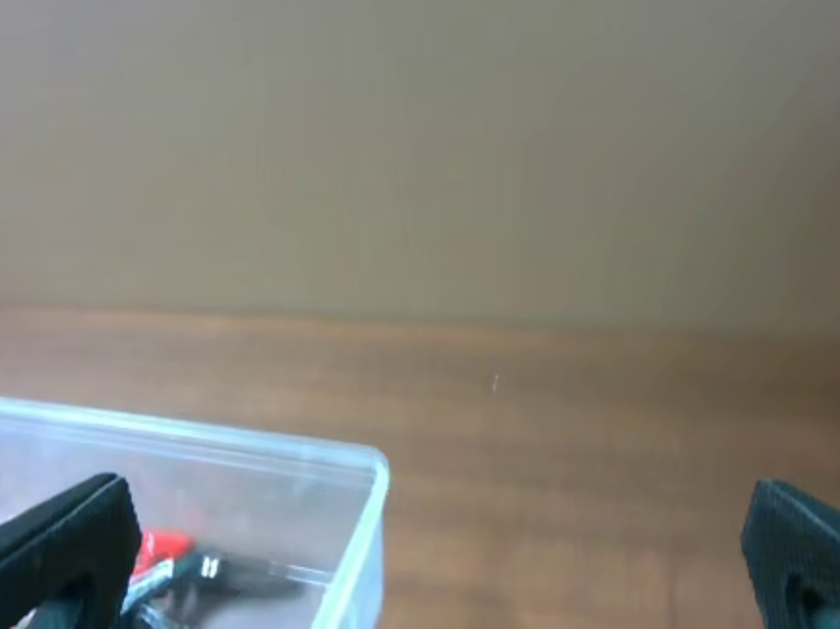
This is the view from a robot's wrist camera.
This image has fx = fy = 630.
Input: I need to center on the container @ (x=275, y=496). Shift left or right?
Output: Left
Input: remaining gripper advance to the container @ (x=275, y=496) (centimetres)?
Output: 21.4 centimetres
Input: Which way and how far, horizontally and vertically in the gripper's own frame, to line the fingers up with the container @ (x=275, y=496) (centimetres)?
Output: Left 10.2 centimetres and down 20.3 centimetres
